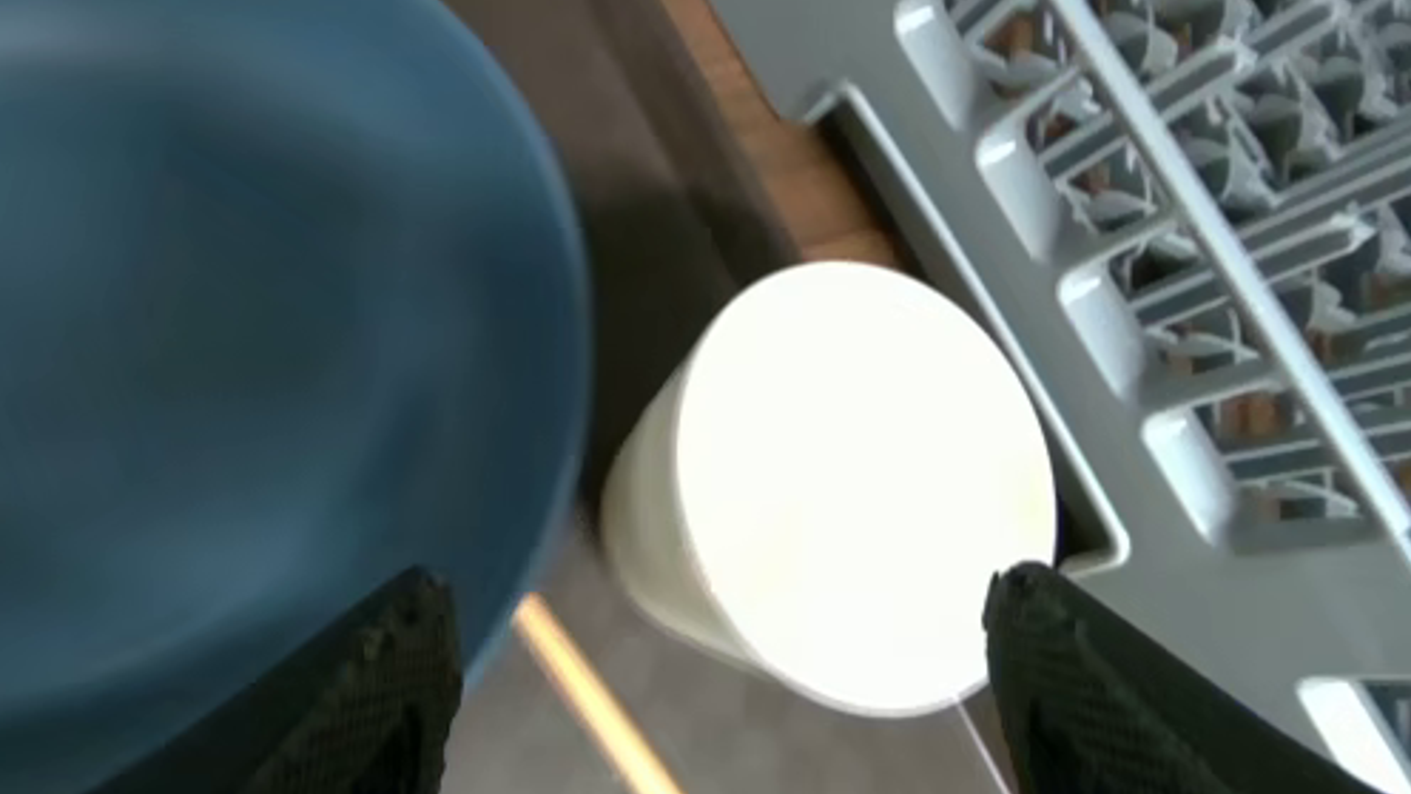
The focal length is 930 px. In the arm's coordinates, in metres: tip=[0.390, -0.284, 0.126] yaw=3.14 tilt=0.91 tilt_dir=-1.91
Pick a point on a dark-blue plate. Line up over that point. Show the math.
Dark-blue plate: pixel (194, 360)
Spot straight below the gripper: (491, 637)
Offset right in the image ≈ -0.069 m
Offset up in the image ≈ 0.056 m
Image right, in the arm's axes = (cos(yaw), sin(yaw)) = (cos(3.14), sin(3.14)) = (-1.000, 0.002)
Image up, in the arm's axes = (-sin(yaw), cos(yaw)) = (-0.002, -1.000)
Move = offset right * image right + offset up * image up = -0.069 * (-1.000, 0.002) + 0.056 * (-0.002, -1.000) = (0.069, -0.056) m
New position = tip + move = (0.390, -0.284) + (0.069, -0.056) = (0.459, -0.340) m
Distance to move = sqrt(0.069^2 + (-0.056)^2) = 0.089 m
Lined up already (within 0.02 m)? 0.089 >= 0.02, so no
